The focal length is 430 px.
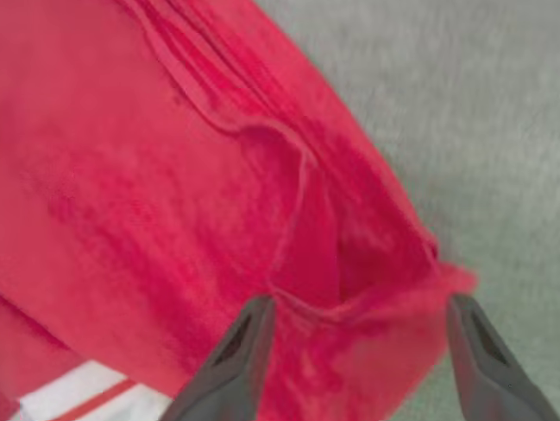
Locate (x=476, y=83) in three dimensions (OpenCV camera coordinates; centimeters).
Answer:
(6.1, -4.0, 12.8)

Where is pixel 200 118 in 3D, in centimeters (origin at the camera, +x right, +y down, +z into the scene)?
(-2.5, -3.0, 14.9)

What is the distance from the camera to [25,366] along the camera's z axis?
172 mm

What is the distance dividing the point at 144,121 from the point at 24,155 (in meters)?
0.050

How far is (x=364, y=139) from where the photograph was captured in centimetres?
12.9

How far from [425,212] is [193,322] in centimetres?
8.7

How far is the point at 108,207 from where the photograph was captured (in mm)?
163

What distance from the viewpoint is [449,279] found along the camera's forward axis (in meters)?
0.125

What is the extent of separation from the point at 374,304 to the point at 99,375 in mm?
108

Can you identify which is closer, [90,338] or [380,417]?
[380,417]

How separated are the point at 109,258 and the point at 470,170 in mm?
128

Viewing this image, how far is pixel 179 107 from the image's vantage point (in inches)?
5.97

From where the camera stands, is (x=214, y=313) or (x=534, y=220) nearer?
(x=534, y=220)

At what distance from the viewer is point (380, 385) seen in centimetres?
13.1

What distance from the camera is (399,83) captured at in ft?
0.442

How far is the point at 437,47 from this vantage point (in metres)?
0.132

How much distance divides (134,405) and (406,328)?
105 millimetres

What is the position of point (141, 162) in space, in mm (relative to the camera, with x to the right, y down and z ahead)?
(-47, -16, 158)

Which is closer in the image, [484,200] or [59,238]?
[484,200]

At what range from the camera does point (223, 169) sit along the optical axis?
148mm

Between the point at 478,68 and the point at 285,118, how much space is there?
63mm
